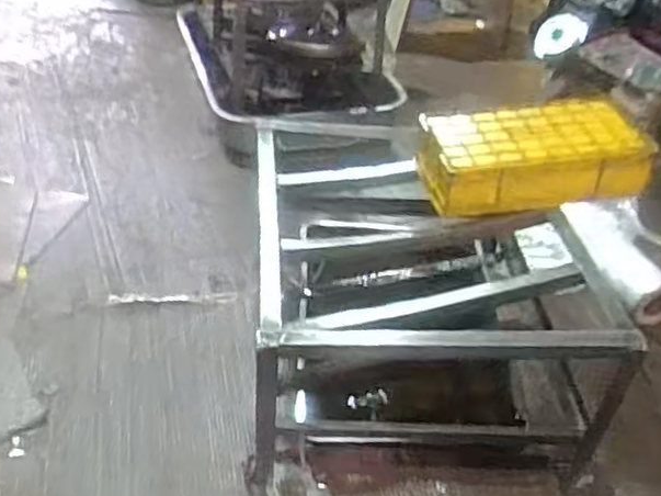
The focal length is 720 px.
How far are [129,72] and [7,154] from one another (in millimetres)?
544

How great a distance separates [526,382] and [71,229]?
99.4cm

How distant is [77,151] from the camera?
1.814m

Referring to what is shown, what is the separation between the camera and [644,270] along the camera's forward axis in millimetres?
1425

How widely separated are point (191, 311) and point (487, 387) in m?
0.609

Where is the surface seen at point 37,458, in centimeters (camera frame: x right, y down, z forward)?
(-46.1, 33.0, 107.3)

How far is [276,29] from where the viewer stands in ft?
6.531

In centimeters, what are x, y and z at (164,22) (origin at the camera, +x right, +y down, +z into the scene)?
(-57.7, -76.6, 253.1)

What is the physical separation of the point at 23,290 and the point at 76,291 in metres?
0.105

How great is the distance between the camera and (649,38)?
247.8cm

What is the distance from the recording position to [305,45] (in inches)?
79.29

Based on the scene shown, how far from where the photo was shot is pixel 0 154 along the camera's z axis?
1783 millimetres

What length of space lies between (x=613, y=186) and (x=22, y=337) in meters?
1.042

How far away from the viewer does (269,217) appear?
1.123 metres

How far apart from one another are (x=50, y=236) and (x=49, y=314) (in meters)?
0.267

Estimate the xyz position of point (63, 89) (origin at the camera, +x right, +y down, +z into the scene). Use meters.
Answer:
(-0.772, -0.450, 2.070)

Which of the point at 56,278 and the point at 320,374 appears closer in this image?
the point at 320,374

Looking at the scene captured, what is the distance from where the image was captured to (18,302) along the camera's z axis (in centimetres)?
134.1

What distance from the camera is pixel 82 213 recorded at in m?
1.602
